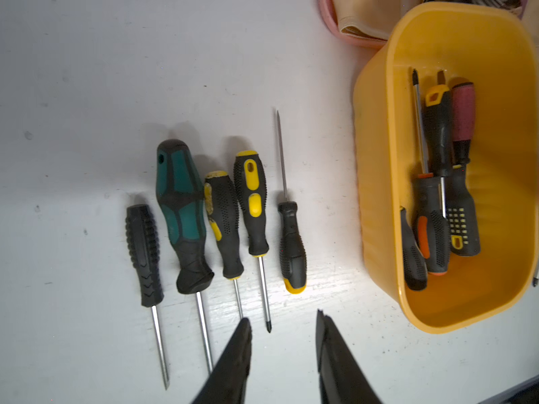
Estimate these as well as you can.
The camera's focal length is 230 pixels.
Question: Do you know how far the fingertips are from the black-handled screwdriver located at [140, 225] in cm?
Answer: 13 cm.

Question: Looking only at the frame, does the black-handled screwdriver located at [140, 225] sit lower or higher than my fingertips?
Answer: Higher.

